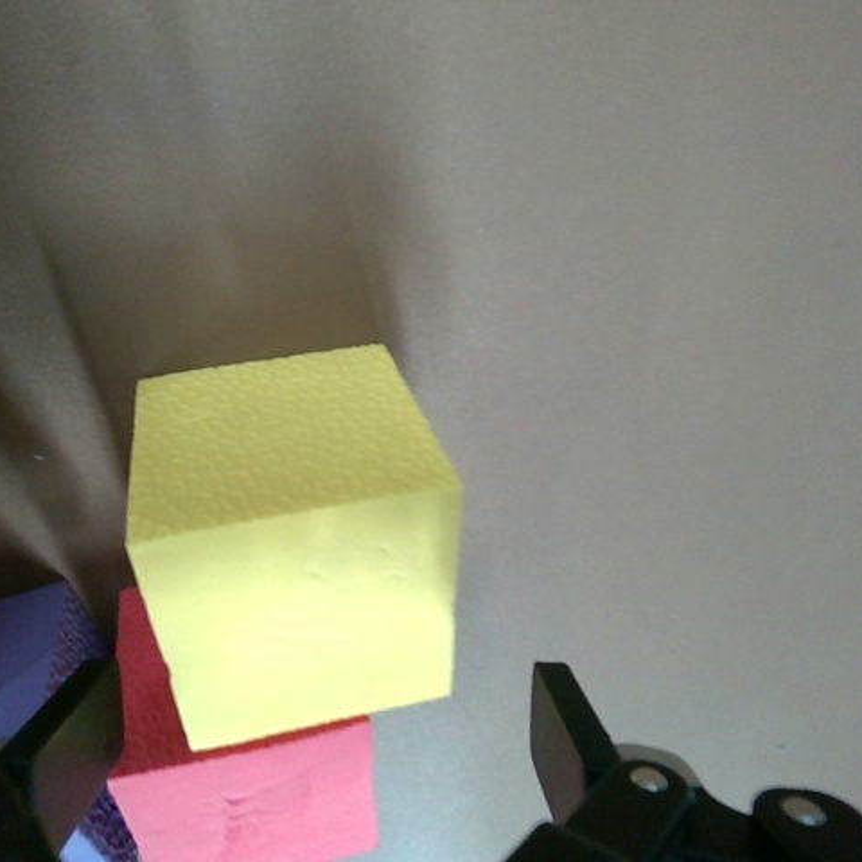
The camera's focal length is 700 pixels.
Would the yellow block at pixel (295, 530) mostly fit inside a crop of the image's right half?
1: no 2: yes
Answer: 1
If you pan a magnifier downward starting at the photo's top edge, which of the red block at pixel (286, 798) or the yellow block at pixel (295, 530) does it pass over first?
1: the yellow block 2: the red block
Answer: 1
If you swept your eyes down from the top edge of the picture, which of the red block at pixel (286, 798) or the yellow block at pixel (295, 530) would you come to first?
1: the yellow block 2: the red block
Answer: 1
